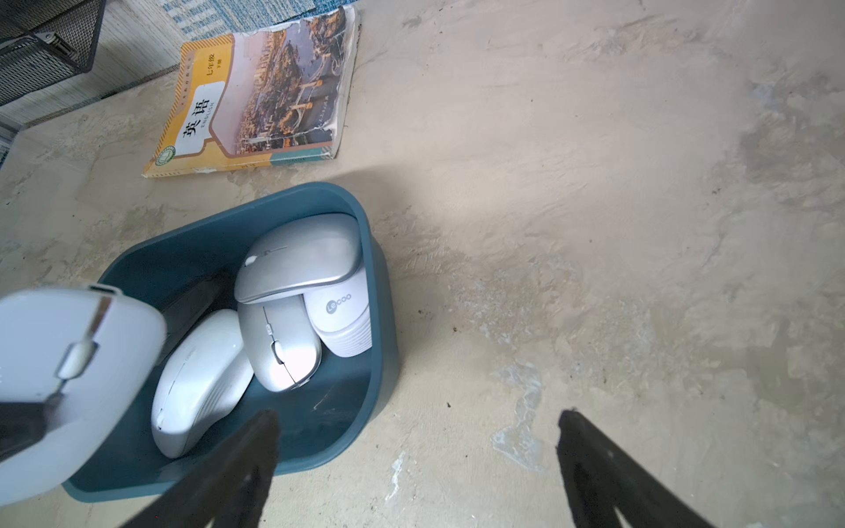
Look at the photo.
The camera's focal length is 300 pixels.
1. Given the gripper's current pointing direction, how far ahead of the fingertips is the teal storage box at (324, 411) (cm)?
Around 9.1 centimeters.
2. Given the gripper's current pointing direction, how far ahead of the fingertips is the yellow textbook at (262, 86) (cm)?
Around 33.4 centimeters.
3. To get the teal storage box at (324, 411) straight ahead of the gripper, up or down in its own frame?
Down.
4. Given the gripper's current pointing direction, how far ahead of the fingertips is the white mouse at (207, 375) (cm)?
Around 10.6 centimeters.
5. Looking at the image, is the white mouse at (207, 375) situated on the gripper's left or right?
Left.
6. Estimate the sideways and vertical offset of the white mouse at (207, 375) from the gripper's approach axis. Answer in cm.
Left 16.6 centimeters, down 9.0 centimeters.
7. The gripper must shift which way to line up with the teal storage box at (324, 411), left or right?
Left.
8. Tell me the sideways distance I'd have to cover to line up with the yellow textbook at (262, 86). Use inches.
Left 7.3 inches.
